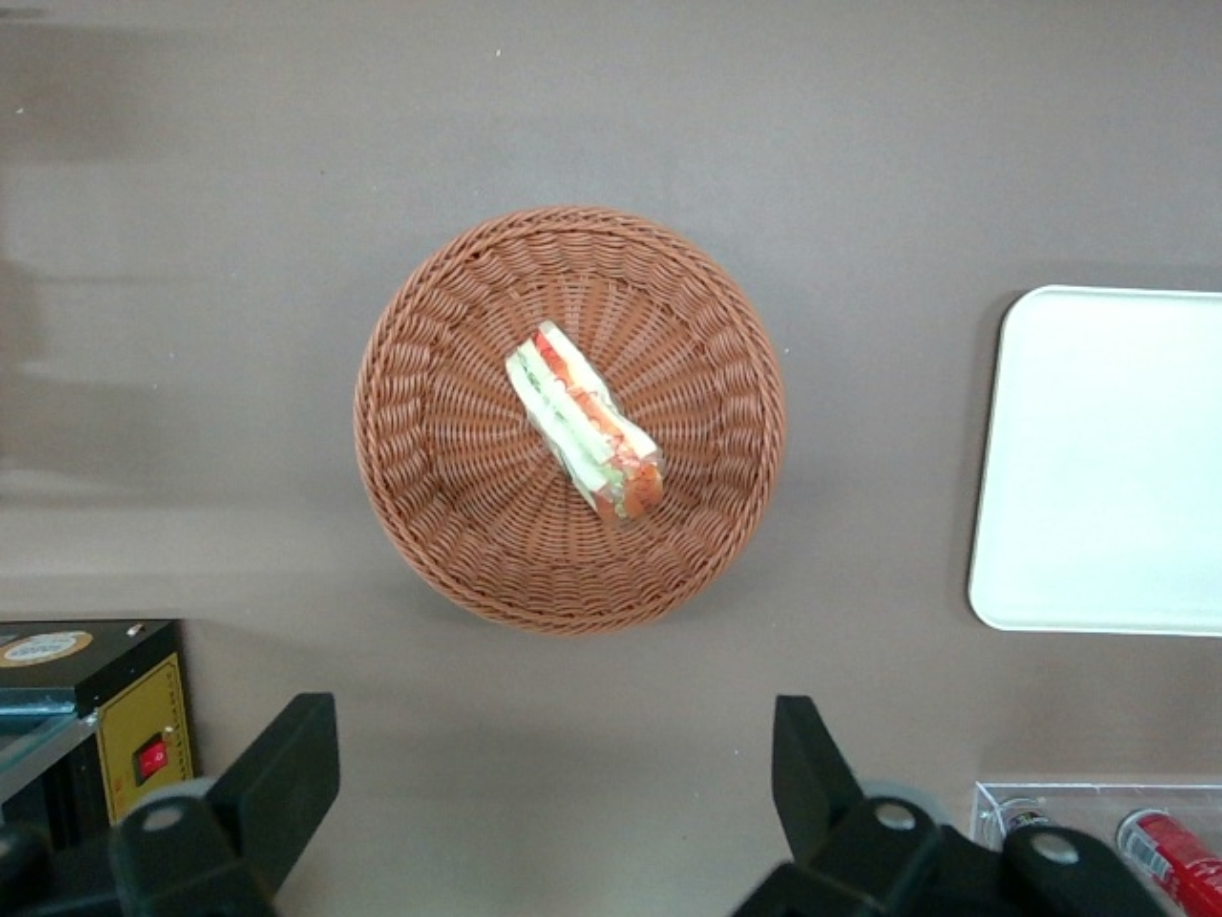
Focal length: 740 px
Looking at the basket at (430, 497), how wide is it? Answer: That'd be about 29.0 cm.
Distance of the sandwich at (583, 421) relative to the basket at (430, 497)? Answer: Somewhere around 15.3 cm.
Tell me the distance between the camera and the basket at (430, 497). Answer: 54.3 cm or so.
